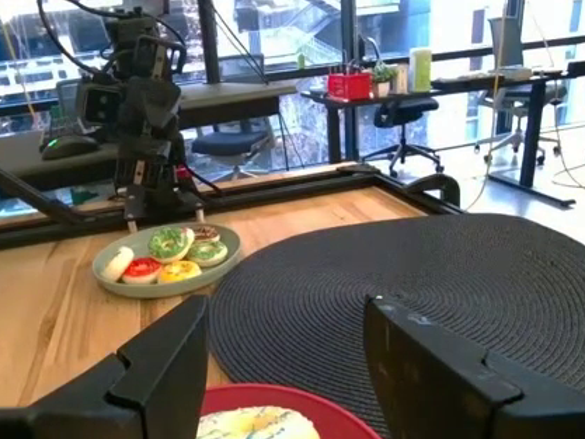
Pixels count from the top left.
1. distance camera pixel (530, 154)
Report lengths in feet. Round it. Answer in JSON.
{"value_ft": 10}
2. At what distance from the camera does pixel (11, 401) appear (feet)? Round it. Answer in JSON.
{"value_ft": 1}
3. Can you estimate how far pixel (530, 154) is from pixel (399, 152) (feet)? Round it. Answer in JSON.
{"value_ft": 3}
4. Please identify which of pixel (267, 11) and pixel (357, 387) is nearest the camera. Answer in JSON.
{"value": "pixel (357, 387)"}
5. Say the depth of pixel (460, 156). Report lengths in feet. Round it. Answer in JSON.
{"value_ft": 13}
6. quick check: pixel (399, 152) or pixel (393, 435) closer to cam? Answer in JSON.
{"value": "pixel (393, 435)"}
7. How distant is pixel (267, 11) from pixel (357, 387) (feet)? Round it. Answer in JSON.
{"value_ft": 12}
